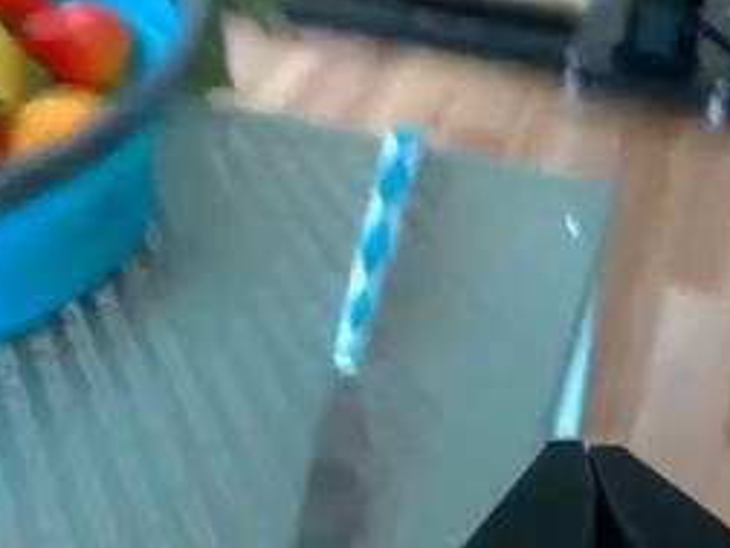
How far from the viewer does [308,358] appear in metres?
0.293

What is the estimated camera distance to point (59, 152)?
24.2 cm

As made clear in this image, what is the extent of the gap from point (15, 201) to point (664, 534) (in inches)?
7.80

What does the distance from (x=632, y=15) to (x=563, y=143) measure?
12.3cm

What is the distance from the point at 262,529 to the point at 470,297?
0.349 feet

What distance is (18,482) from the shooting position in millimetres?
265

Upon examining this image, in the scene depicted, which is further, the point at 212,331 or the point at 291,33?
the point at 291,33

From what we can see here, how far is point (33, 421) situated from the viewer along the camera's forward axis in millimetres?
281

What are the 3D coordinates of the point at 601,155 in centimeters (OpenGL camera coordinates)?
(16.0, 8.0, -62.4)

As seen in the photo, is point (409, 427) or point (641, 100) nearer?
point (409, 427)

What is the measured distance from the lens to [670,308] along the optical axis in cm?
51.2

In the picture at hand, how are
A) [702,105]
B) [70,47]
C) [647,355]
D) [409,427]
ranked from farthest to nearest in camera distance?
[702,105] > [647,355] > [70,47] > [409,427]

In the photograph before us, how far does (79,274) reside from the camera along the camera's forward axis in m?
0.302

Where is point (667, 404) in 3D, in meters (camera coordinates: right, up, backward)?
(0.155, -0.066, -0.462)

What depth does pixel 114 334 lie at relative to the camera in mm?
306

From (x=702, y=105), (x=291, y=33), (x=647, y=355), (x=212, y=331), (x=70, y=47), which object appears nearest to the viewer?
(x=212, y=331)

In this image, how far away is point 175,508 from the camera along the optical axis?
25.4cm

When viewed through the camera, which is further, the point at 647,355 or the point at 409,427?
the point at 647,355

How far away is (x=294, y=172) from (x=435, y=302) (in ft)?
0.296

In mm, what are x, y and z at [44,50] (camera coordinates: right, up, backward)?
(-104, 73, -332)

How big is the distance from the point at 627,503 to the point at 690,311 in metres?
0.455

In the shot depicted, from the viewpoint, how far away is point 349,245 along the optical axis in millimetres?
332

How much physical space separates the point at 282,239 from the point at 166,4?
0.284ft
